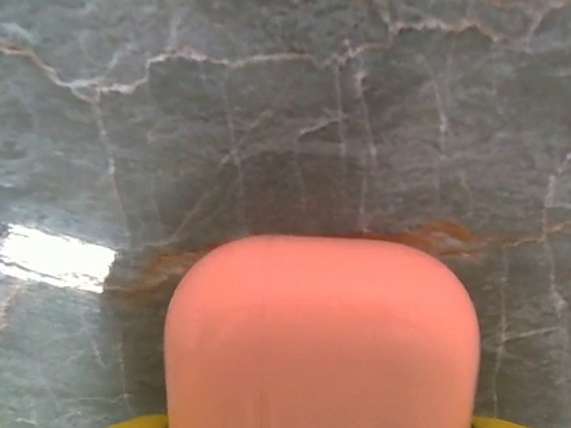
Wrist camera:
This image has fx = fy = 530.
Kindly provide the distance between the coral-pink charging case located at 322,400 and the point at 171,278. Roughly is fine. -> about 3 centimetres
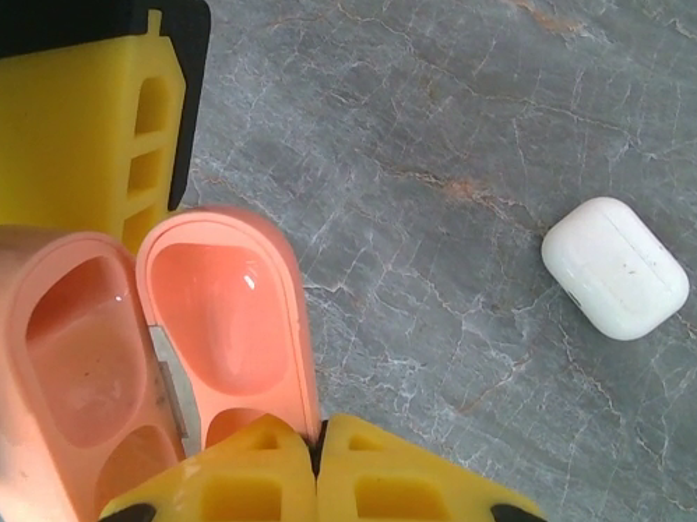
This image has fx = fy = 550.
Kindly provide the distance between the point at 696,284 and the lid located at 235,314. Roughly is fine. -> about 25 centimetres
